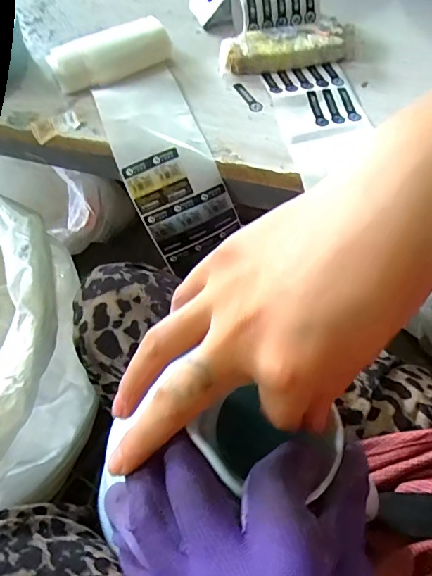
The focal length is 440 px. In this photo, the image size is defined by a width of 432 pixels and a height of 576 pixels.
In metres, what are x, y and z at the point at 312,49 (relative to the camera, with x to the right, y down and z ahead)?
(0.115, -0.282, 0.518)

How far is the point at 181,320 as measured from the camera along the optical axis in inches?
7.53

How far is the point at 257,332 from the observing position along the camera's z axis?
167 millimetres

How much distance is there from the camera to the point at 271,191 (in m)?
0.467

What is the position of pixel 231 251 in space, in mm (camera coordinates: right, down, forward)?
(7, -16, 195)

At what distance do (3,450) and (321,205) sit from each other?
15.77 inches

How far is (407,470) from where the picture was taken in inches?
14.08

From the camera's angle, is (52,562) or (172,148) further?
(172,148)

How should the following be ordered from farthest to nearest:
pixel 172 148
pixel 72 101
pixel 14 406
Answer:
pixel 72 101
pixel 172 148
pixel 14 406

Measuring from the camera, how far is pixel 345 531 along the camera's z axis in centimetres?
19.4

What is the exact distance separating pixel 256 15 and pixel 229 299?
49.1 cm

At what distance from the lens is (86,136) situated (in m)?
0.490

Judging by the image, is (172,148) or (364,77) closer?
(172,148)

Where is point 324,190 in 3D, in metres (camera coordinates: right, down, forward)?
(0.046, -0.041, 0.186)

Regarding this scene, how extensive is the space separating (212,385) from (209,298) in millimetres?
37

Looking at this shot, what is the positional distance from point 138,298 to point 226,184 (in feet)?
0.526

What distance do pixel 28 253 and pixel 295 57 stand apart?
15.33 inches

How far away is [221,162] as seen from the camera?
467 mm

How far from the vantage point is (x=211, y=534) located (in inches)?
6.99

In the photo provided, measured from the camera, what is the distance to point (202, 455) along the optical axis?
19.6 centimetres

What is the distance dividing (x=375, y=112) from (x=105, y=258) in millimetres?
678

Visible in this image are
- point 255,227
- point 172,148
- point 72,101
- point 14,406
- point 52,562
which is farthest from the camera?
point 72,101
